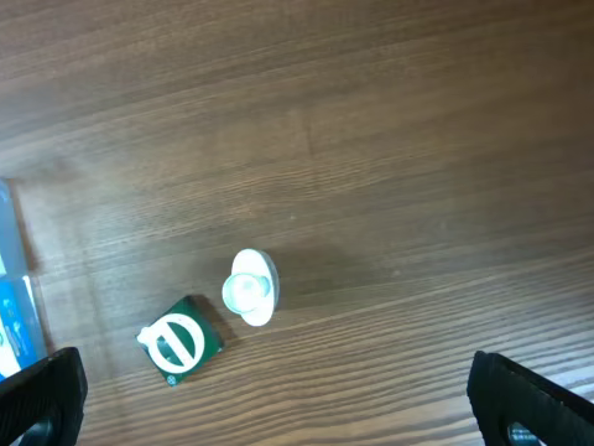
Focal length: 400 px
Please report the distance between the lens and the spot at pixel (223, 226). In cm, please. approx. 41.8 cm
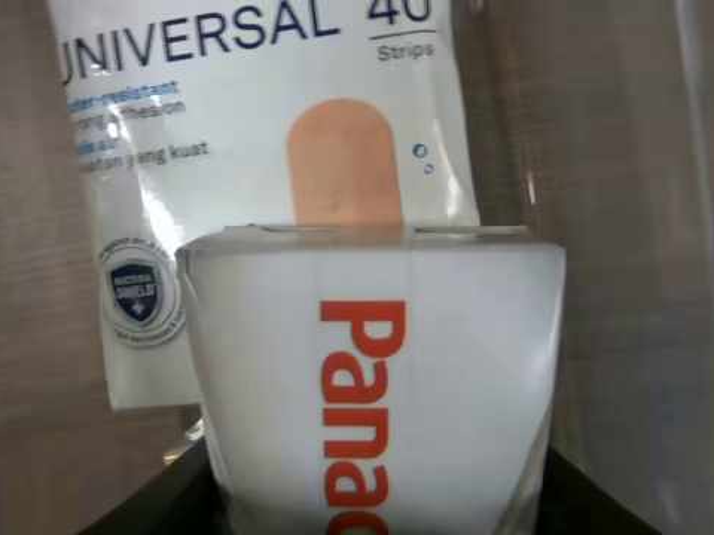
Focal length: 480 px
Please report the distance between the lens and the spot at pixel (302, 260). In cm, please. approx. 6.2 cm
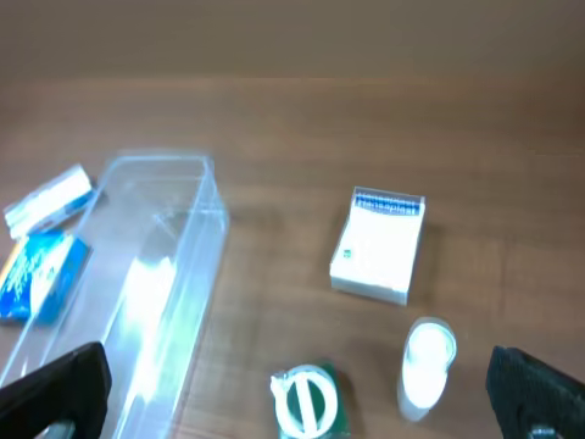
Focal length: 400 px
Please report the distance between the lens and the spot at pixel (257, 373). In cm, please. approx. 40.0 cm
